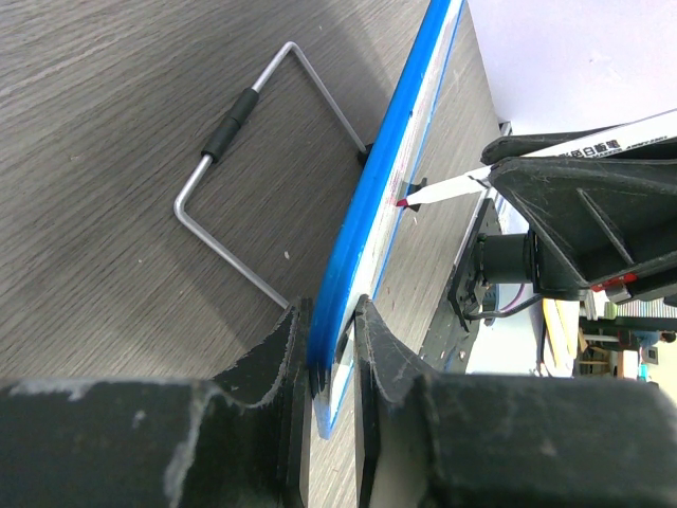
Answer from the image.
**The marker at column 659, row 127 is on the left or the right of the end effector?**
right

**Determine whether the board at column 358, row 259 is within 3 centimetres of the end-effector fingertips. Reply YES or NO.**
NO

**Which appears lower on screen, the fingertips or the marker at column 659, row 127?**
the fingertips

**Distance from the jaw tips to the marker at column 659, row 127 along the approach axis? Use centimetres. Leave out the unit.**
7

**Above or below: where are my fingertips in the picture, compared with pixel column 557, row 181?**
below

